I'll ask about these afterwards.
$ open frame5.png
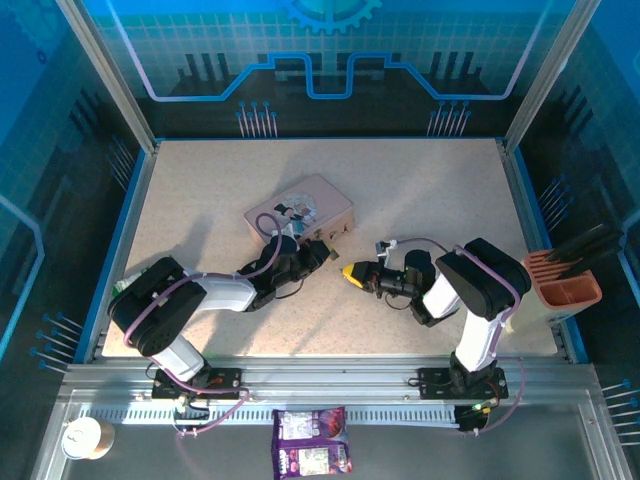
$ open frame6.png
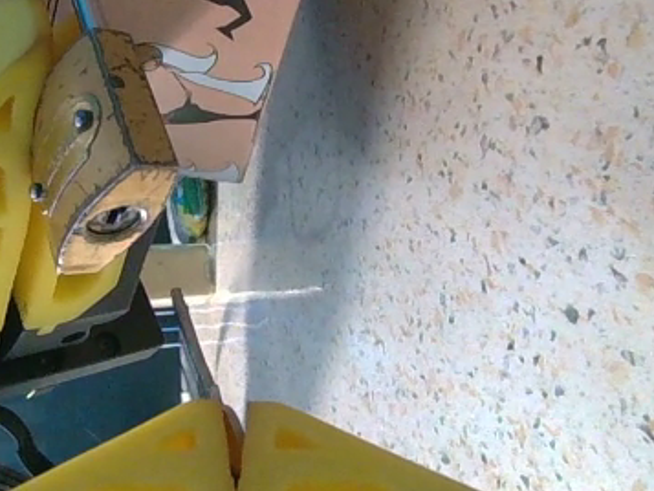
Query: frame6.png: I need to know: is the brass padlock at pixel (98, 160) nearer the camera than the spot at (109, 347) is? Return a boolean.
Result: True
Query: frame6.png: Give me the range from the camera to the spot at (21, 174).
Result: 11.3 cm.
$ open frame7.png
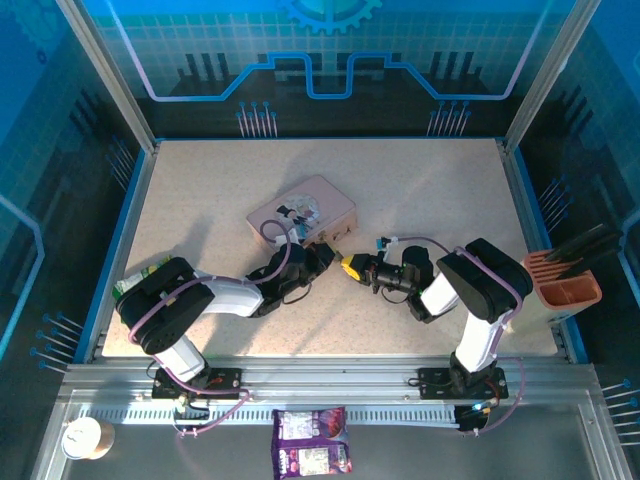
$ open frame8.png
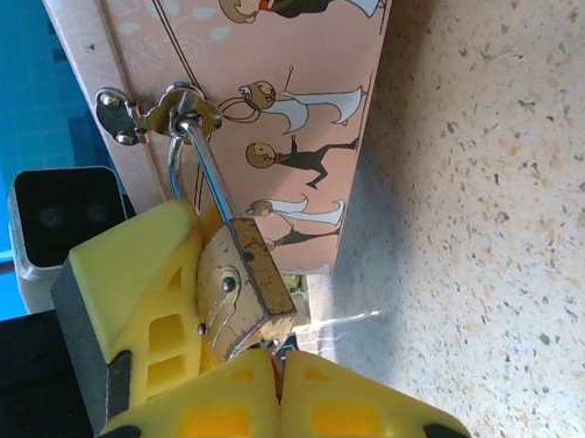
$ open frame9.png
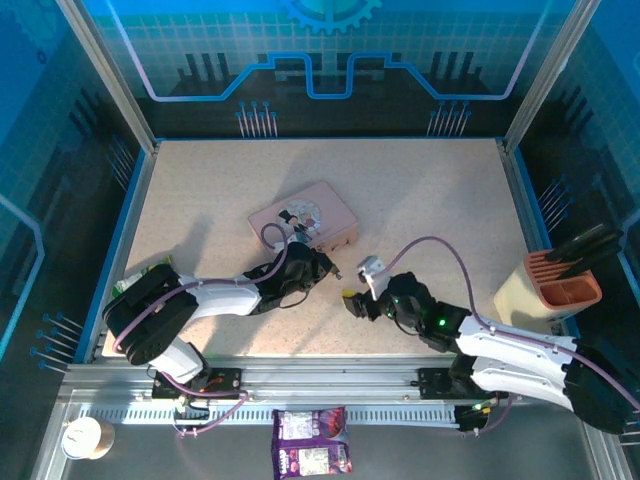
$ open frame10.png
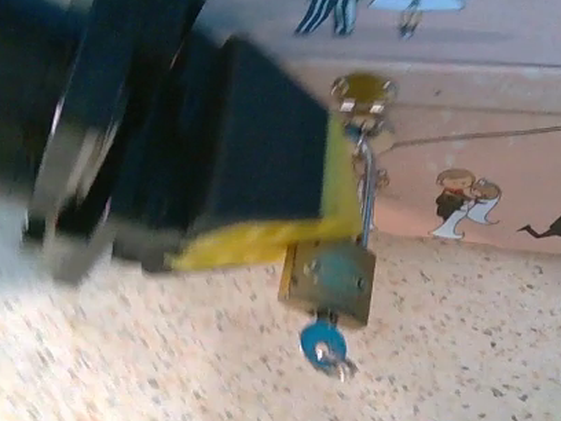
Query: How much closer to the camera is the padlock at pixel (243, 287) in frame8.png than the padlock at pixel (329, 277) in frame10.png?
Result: 7.3 cm.
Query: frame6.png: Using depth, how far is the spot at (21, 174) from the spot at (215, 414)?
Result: 5.5 cm.
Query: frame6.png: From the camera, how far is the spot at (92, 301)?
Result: 14.6 cm.
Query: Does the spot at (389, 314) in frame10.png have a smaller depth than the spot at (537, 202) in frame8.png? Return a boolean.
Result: False
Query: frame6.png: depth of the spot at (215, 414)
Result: 8.7 cm.
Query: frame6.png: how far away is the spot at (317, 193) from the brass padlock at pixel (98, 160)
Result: 18.8 cm.
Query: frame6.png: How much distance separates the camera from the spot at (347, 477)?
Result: 7.5 cm.
